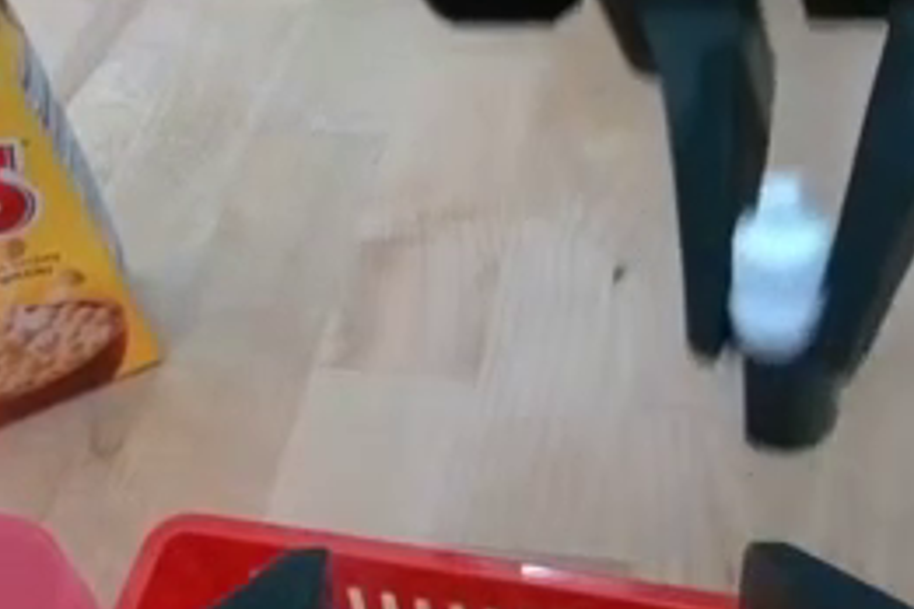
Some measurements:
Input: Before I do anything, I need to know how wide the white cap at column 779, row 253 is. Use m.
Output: Looks like 0.013 m.
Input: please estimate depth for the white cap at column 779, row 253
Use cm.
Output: Approximately 17.2 cm.
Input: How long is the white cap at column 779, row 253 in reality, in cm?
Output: About 2.8 cm, I think.
